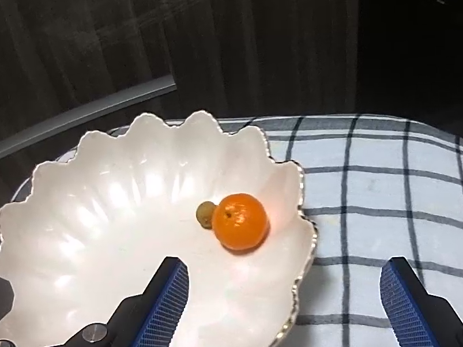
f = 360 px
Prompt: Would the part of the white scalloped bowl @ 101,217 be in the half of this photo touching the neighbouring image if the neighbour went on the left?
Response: yes

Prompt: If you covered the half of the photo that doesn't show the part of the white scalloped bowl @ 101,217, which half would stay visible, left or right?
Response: left

